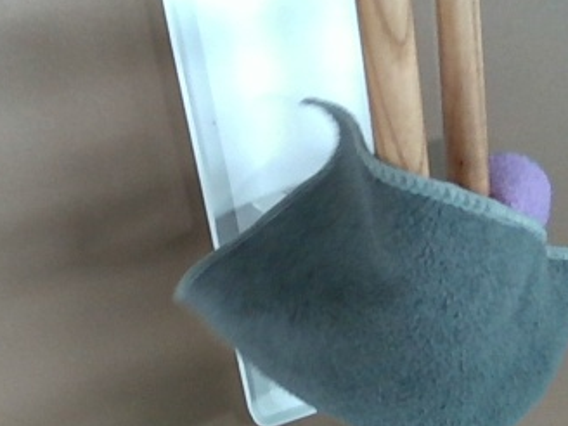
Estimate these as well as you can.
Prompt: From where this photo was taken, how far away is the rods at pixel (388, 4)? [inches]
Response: Roughly 8 inches.

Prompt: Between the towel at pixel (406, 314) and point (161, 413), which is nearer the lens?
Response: The towel at pixel (406, 314).

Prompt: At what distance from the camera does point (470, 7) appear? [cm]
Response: Roughly 23 centimeters.

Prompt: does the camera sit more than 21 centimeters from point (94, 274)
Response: Yes.

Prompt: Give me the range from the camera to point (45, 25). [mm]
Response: Roughly 281 millimeters.

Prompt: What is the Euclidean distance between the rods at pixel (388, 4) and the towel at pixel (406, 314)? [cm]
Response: Roughly 9 centimeters.

